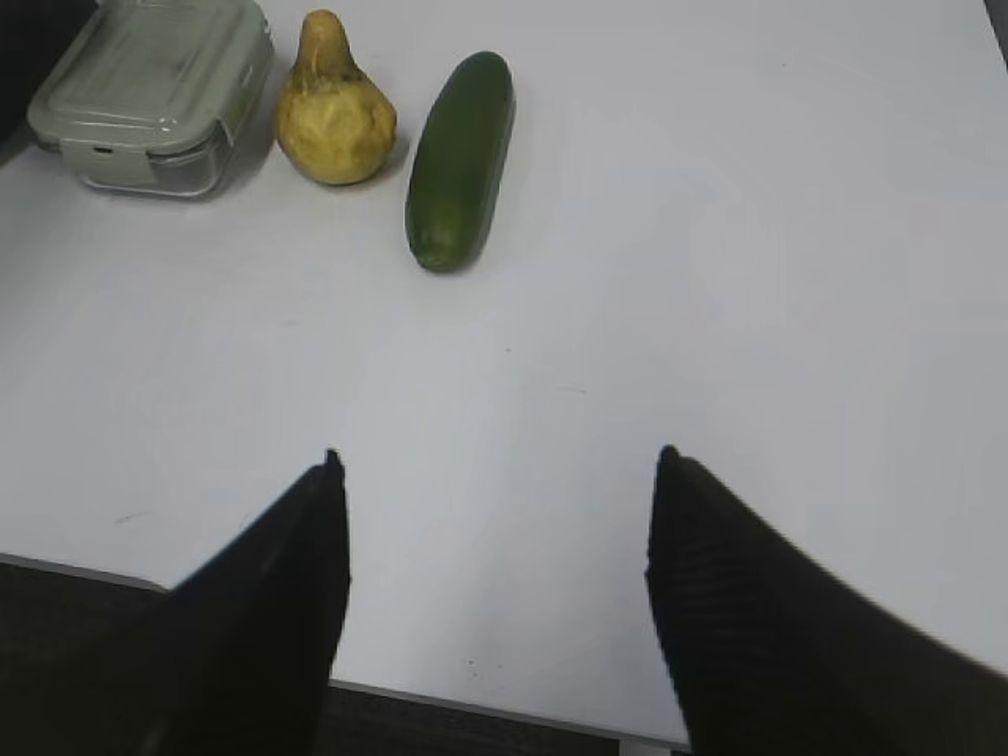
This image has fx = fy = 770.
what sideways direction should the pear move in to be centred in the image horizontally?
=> right
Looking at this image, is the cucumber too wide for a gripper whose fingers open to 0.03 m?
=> yes
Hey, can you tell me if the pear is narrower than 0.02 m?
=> no
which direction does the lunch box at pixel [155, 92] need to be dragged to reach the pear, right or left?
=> right
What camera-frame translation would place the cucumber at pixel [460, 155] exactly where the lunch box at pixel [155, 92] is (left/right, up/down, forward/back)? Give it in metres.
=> 0.160 m left / 0.029 m up / 0.015 m back
